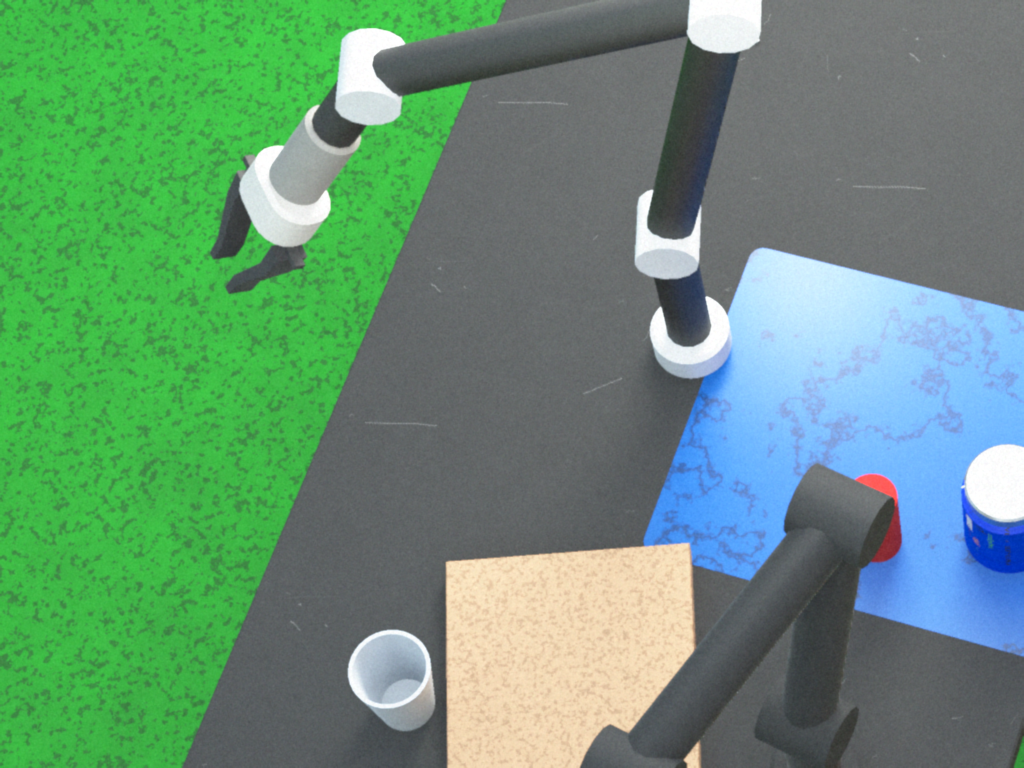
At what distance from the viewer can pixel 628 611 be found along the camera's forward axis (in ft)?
8.780

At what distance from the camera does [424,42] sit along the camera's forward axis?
2.471 metres

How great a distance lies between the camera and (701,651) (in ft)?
7.571

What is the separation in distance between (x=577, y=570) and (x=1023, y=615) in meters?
0.371

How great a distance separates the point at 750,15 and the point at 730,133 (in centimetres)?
60.7

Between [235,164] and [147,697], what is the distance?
0.704m

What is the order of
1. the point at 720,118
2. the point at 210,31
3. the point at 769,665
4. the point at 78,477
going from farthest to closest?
the point at 210,31 → the point at 78,477 → the point at 769,665 → the point at 720,118

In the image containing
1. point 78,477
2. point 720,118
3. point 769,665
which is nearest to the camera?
point 720,118

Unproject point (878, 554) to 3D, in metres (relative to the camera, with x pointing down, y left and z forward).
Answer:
(0.141, -0.304, 2.669)

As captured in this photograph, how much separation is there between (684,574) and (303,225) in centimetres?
43.1

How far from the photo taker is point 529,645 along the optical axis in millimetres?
2676

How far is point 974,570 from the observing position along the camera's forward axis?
2667 millimetres

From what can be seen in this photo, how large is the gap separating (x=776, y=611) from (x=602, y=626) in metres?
0.394

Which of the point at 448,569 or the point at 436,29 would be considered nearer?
the point at 448,569

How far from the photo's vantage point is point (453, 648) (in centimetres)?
268.5

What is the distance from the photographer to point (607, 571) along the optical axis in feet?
8.843

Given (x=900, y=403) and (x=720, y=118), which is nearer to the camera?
(x=720, y=118)

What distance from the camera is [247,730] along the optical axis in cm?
270.3

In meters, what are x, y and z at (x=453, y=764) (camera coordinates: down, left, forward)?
(0.312, 0.048, 2.639)

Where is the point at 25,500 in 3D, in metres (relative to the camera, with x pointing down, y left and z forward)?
(0.138, 0.576, 3.811)

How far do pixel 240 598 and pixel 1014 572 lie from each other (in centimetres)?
128.6

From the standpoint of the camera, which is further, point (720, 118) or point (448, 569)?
point (448, 569)

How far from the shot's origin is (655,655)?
2655 mm
